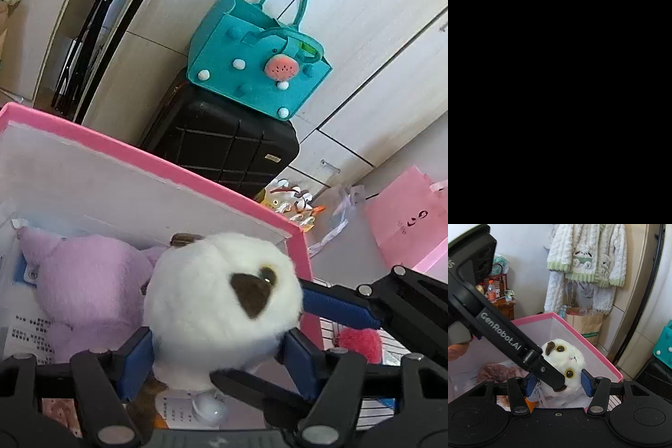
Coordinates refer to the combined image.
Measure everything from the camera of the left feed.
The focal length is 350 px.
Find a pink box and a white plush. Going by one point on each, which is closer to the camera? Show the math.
Pink box: at (143, 157), depth ≈ 18.2 cm
White plush: at (221, 302), depth ≈ 13.9 cm
Compare the depths: 13.9 < 18.2
Closer: white plush
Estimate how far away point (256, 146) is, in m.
0.829
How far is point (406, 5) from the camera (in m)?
0.656
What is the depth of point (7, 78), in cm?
87.5
